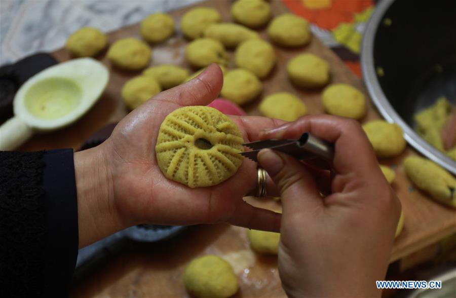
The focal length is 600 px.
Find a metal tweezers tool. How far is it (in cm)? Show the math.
Location: (298, 150)
Edges: (243, 144), (333, 153)
Size in pixels = √((333 − 243)² + (153 − 144)²) = 90 px
Physical size ≈ 5.8 cm
Depth = focal length × physical size / size in pixels = 600 × 5.8 / 90 = 38.7 cm
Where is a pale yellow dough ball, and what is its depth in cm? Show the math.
Location: (230, 34)
Edges: (204, 32), (258, 36)
Size in pixels = √((258 − 204)² + (36 − 32)²) = 54 px
Physical size ≈ 6.3 cm
Depth = focal length × physical size / size in pixels = 600 × 6.3 / 54 = 70.0 cm
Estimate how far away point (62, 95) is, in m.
0.64
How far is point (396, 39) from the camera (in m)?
0.68
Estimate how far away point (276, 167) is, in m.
0.40
